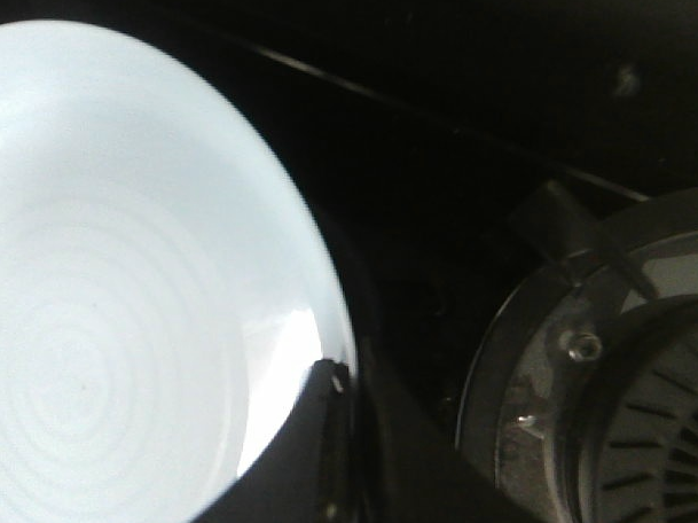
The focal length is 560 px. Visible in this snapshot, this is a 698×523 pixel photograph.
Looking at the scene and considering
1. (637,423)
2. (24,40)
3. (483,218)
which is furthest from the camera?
(483,218)

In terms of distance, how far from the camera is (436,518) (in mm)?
64

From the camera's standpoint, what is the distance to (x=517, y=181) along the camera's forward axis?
0.198 m

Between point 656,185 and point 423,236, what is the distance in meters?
0.080

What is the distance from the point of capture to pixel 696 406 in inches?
6.38

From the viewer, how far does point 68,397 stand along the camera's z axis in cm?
15.9

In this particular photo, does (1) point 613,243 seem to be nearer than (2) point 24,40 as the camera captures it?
No

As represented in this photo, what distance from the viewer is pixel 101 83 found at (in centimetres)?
14.5

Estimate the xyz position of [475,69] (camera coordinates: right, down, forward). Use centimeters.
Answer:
(4.5, -6.9, 20.2)

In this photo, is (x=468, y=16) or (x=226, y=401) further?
(x=468, y=16)

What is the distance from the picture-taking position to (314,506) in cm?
6.7

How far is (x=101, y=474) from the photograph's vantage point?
6.14 inches

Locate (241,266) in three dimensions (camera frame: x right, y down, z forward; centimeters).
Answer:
(-2.8, 0.1, 14.7)

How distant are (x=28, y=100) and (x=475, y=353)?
15.5cm

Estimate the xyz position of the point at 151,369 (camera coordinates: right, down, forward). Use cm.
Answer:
(-5.3, 2.9, 15.3)

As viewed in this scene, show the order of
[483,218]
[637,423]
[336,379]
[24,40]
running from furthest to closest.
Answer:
[483,218] → [637,423] → [24,40] → [336,379]

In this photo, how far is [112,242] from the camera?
0.513 ft

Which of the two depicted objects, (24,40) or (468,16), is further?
(468,16)

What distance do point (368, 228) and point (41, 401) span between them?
0.114m

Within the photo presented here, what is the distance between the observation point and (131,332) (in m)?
0.155

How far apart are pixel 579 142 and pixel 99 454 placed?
0.593ft

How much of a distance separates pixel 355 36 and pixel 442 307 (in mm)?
103
